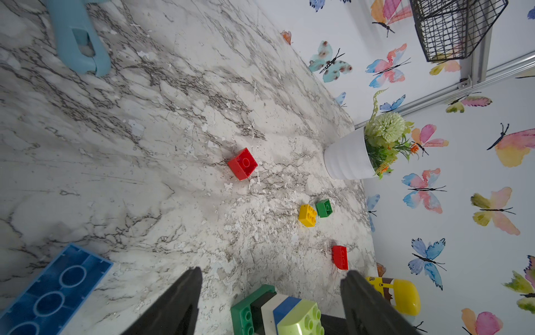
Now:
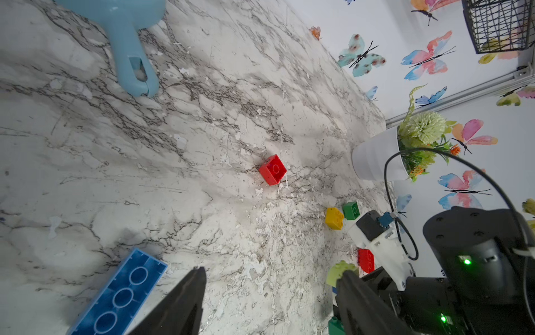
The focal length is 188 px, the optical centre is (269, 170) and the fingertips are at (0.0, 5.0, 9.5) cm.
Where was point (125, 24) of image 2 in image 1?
out of view
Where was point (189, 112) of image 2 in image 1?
[148, 98]
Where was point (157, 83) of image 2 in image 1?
[109, 62]
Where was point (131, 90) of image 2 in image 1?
[74, 66]
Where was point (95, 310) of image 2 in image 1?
[9, 320]
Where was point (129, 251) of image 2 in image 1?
[62, 249]
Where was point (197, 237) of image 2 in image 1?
[154, 233]
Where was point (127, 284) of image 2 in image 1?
[56, 287]
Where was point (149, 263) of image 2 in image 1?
[89, 261]
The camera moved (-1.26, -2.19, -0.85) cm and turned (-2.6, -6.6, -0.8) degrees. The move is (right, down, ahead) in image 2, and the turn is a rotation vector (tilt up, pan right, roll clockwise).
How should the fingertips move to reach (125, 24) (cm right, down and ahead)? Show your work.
In image 1: out of view, so can't triangulate
Depth ≈ 19.2 cm
Right of the camera ≈ -14.8 cm
Down from the camera ≈ -14.0 cm
Offset = (right, down, depth) − fingertips = (-14.8, -14.0, 19.2) − (0.0, 5.0, 9.5) = (-14.8, -19.0, 9.7) cm
Between the fingers? no
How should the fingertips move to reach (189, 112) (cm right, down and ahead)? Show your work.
In image 1: (148, 98)
Lens distortion: small
Corrected for the turn = (148, 98) rotated by (2.6, 6.6, 0.8) degrees = (176, 92)
Parallax in y = 92 − 112 = -20 px
Pixels from centre = 92 − 170 = -78 px
Depth = (focal length × move down − pixels from centre × move ahead) / parallax = (188 × (-2.19) − (-78) × (-0.85)) / (-20) = (-411.72 − 66.3) / (-20) = -478.02 / (-20) = 23.9 cm
Right of the camera ≈ -10.2 cm
Down from the camera ≈ -6.9 cm
Offset = (right, down, depth) − fingertips = (-10.2, -6.9, 23.9) − (0.0, 5.0, 9.5) = (-10.2, -11.9, 14.4) cm
Between the fingers? no
